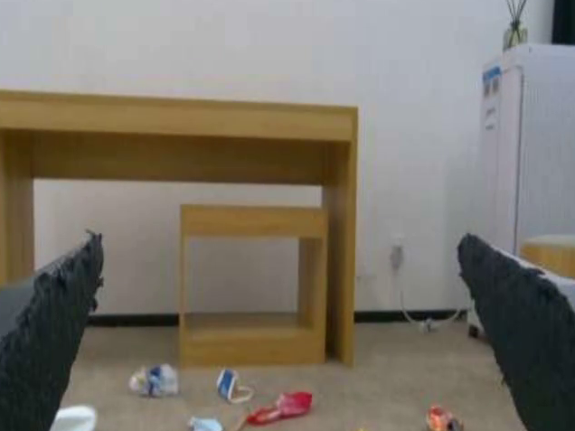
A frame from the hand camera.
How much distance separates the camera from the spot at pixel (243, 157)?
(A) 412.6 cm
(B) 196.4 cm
(B)
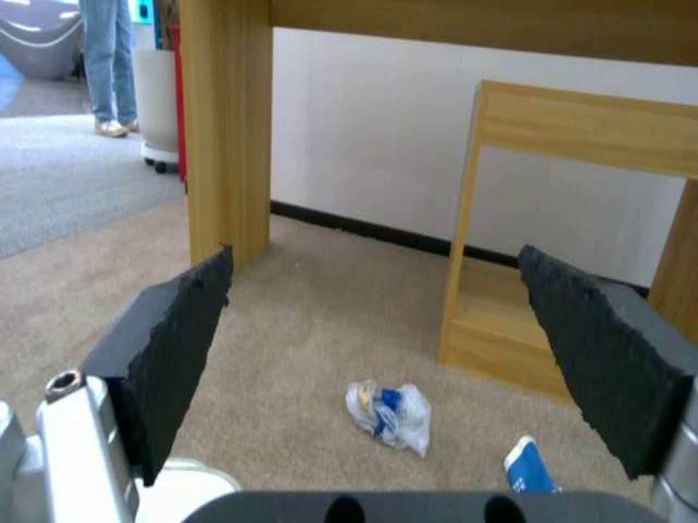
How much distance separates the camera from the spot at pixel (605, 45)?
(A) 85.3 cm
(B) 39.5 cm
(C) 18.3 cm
(A)
